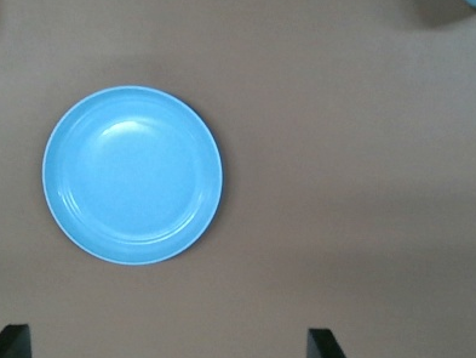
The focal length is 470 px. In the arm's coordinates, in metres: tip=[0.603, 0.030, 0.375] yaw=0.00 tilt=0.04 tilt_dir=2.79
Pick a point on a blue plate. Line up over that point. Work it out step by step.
Blue plate: pixel (133, 175)
Going straight down, the gripper lands at: (203, 188)
Offset right in the image ≈ -0.080 m
Offset up in the image ≈ 0.014 m
Image right, in the arm's axes = (cos(yaw), sin(yaw)) = (cos(0.00), sin(0.00)) = (1.000, 0.000)
Image up, in the arm's axes = (-sin(yaw), cos(yaw)) = (0.000, 1.000)
Move = offset right × image right + offset up × image up = -0.080 × (1.000, 0.000) + 0.014 × (0.000, 1.000) = (-0.080, 0.014) m
Target = tip + move = (0.603, 0.030) + (-0.080, 0.014) = (0.523, 0.044) m
Length of the move = √((-0.080)² + 0.014²) = 0.081 m
Already lined up (within 0.02 m)? 0.081 ≥ 0.02, so no
